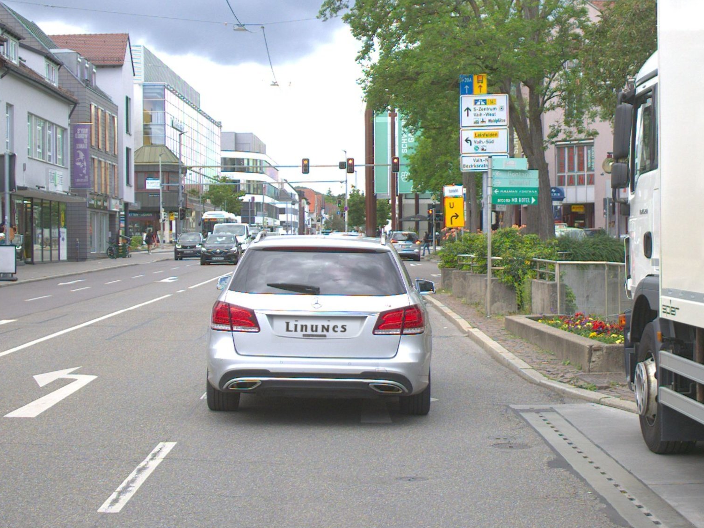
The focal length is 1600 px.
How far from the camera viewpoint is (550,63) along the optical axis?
49.2 meters

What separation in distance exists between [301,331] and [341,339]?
0.36 meters

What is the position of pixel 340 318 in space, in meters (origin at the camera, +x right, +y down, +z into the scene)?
(-0.09, 0.40, 11.96)

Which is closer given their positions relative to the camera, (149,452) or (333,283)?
(149,452)

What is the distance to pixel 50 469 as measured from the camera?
10043 mm

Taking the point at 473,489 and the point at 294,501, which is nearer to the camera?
the point at 294,501

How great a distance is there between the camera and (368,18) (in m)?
54.0

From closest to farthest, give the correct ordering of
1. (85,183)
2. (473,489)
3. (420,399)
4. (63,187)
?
(473,489) → (420,399) → (63,187) → (85,183)

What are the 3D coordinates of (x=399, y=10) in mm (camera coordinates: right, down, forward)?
(1611, -8511, 54037)

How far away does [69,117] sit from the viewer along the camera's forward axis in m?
75.4

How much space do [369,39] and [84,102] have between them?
27.6m

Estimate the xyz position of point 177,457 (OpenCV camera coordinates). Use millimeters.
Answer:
(-1148, 1266, 10576)

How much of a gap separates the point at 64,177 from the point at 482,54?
78.7 ft

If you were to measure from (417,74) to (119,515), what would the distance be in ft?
144

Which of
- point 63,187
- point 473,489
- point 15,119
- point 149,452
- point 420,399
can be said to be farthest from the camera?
point 63,187

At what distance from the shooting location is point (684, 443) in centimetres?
1041

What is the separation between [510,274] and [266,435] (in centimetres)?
2101

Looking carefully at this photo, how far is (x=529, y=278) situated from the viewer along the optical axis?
92.6ft

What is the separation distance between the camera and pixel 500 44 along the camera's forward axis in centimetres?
5416

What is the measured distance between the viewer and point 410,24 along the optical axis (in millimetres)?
57103

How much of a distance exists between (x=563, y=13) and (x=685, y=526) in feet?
149

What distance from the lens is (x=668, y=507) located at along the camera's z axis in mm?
8918

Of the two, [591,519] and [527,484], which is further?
[527,484]
